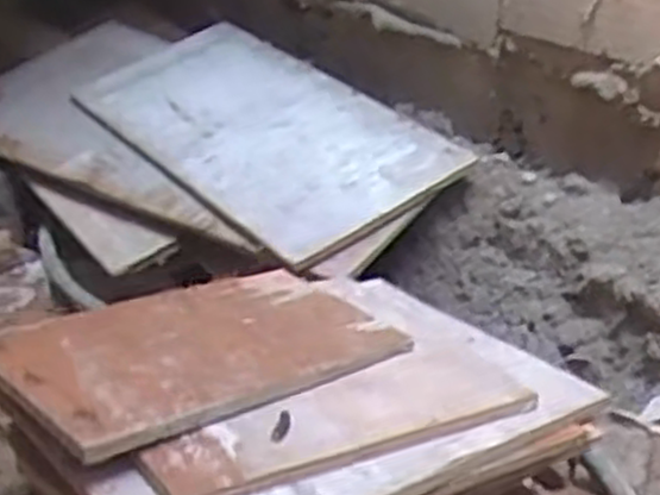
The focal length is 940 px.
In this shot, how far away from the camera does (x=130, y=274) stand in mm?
1333

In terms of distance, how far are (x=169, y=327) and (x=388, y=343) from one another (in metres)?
0.19

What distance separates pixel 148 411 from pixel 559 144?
0.76 meters

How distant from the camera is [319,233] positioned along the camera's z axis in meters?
1.21

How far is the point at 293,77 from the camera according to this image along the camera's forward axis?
1.50 m

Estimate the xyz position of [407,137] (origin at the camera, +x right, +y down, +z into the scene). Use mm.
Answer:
(110, -156, 1327)

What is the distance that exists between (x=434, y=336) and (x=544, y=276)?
0.39 m

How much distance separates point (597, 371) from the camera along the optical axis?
3.763 ft

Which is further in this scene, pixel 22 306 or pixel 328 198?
pixel 22 306

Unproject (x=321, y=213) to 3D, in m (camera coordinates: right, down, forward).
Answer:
(-0.011, -0.044, 1.223)

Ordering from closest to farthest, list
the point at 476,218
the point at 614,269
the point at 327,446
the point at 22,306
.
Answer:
the point at 327,446
the point at 614,269
the point at 476,218
the point at 22,306

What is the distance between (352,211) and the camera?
1235mm

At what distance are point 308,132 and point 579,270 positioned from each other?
0.45m

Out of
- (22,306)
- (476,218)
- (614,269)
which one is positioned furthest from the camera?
(22,306)

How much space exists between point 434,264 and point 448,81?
0.909 feet

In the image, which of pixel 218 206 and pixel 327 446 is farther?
pixel 218 206

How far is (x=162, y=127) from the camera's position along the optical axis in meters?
1.47

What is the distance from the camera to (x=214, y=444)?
662mm

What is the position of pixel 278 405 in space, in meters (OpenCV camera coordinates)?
(-0.038, 0.118, 0.704)

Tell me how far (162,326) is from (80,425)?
0.531 feet

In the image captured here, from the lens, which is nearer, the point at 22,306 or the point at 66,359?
the point at 66,359

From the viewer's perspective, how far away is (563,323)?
118.2 cm

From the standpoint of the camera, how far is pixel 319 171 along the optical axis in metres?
1.28
